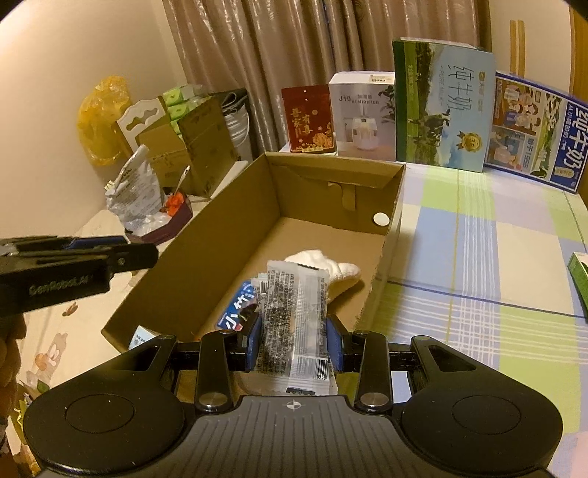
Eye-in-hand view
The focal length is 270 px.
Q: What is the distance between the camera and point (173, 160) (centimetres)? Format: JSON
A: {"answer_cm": 105.8}
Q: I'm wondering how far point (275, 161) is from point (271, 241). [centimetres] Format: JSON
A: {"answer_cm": 12.9}
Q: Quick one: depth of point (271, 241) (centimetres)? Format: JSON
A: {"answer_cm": 44.7}
